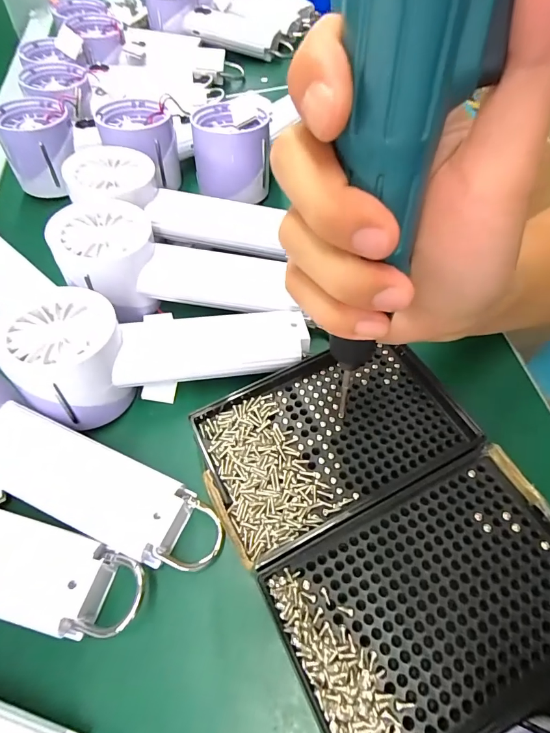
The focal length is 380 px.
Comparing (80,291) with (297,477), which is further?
(80,291)

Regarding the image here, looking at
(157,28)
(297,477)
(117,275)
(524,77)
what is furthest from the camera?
(157,28)

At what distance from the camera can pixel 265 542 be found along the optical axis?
0.182m

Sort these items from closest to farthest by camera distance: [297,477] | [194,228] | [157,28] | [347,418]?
1. [297,477]
2. [347,418]
3. [194,228]
4. [157,28]

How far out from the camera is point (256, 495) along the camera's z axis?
19.2 centimetres

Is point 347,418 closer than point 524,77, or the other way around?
point 524,77

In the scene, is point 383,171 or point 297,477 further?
point 297,477

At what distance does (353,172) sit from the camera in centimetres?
12.2

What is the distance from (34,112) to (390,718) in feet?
1.626

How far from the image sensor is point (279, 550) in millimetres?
175

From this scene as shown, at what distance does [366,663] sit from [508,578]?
0.075m

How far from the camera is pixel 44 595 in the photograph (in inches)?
6.47

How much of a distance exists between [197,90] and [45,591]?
0.475 meters

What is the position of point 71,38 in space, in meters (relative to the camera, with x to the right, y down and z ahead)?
(-0.202, -0.324, 0.384)

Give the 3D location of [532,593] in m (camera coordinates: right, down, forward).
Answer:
(0.116, 0.103, 0.169)

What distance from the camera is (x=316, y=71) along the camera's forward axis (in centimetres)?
10.6

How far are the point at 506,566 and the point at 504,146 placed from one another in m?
0.174

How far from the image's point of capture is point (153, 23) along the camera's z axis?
0.487 metres

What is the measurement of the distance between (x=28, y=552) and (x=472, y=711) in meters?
0.206

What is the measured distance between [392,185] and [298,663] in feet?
0.604

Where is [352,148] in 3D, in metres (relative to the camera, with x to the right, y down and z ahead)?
(0.024, -0.066, 0.119)

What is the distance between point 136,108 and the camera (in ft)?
1.114

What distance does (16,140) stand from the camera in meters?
0.322
